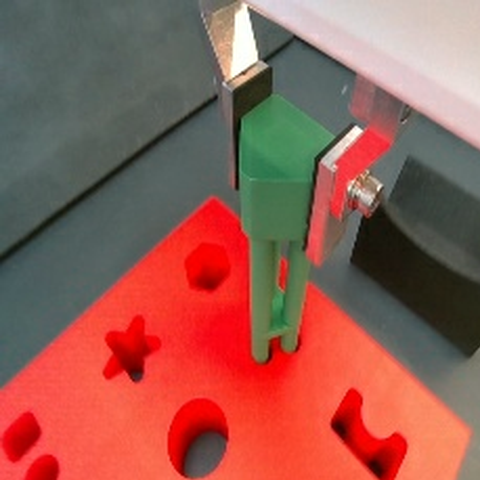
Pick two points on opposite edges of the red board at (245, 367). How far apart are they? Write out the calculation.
Physical size: about 24.1 cm
Endpoints: (28, 367), (401, 367)
Size in pixels = 401 - 28 = 373 px
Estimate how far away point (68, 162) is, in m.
0.341
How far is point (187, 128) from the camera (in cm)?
41.2
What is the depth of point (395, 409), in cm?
19.9
